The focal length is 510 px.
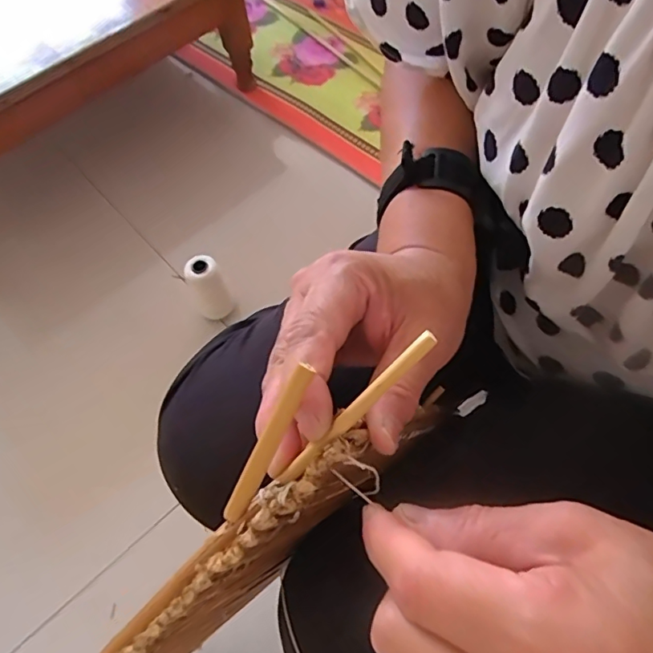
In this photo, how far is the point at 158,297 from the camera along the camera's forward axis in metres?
1.096

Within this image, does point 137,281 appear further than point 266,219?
No

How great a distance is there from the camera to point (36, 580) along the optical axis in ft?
2.354

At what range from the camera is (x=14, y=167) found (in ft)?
2.722

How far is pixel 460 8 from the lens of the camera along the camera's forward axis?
0.865 ft

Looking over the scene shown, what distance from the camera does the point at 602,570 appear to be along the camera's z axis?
0.142m

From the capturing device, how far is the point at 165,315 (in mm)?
1110

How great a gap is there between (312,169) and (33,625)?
0.978m

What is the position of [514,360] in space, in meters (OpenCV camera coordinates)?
(0.139, 0.025, 0.378)

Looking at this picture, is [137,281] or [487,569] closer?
[487,569]

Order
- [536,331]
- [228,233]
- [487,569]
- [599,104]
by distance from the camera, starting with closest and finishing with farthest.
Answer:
[487,569] → [599,104] → [536,331] → [228,233]

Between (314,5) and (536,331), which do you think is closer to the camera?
(536,331)

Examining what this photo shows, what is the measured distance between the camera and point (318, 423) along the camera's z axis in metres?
0.177

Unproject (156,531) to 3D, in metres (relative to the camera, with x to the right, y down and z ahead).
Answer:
(-0.218, 0.264, 0.656)

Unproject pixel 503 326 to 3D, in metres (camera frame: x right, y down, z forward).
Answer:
(0.130, 0.000, 0.374)

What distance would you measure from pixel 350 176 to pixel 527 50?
977mm

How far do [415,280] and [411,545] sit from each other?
0.378 ft

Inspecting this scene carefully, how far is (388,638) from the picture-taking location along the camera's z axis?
0.490 feet

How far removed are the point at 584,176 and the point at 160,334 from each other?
1003mm

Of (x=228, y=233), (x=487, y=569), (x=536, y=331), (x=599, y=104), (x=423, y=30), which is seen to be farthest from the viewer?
(x=228, y=233)

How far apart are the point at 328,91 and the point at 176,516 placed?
850 mm

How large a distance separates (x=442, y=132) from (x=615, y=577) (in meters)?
0.296

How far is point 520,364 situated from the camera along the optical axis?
376mm
